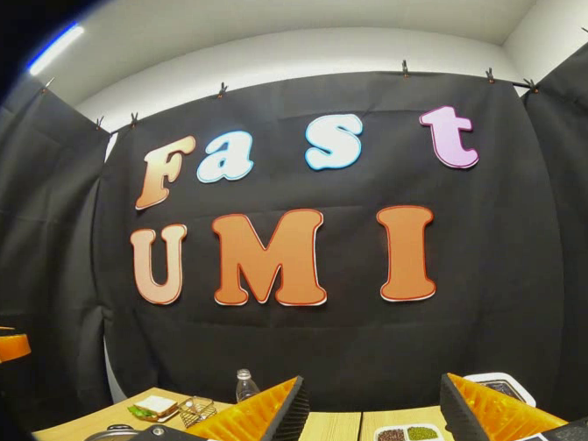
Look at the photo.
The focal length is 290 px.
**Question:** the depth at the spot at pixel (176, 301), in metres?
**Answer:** 0.903

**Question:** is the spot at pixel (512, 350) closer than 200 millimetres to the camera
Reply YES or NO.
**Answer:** NO

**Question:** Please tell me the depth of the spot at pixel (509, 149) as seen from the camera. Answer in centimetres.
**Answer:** 76.1

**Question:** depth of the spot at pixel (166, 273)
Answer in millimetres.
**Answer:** 939

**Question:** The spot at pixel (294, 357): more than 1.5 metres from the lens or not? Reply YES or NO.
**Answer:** NO

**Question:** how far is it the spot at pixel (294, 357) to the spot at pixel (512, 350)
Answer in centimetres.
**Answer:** 68.6

